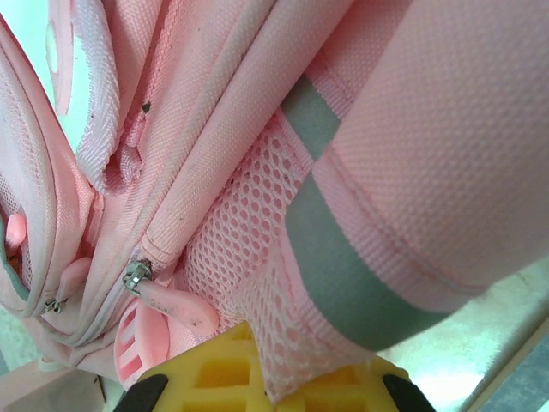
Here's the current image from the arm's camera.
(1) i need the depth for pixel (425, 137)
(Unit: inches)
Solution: Maybe 1.8 inches.
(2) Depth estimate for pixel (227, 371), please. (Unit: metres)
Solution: It's 0.069 metres away.
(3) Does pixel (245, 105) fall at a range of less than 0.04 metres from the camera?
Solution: no
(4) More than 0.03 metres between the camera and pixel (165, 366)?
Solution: yes
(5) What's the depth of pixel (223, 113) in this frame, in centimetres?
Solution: About 8.2 centimetres from the camera.
